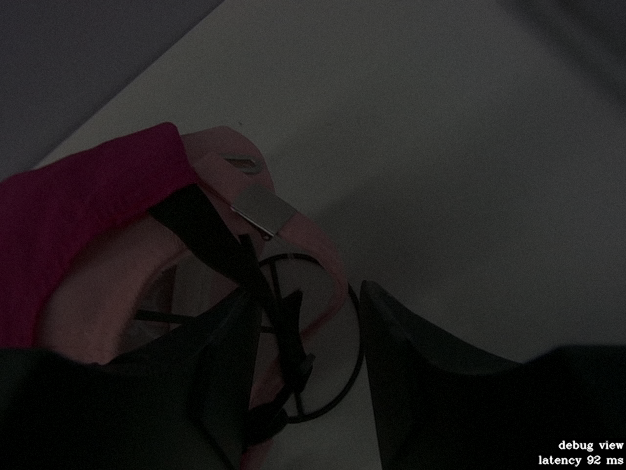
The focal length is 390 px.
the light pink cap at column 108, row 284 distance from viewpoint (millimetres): 125
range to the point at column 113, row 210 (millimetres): 128
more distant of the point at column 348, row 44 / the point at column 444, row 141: point at column 348, row 44
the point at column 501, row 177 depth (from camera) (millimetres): 299
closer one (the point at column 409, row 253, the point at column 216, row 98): point at column 409, row 253
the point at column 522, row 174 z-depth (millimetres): 294
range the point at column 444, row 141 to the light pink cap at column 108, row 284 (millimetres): 284
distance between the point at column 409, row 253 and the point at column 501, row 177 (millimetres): 92
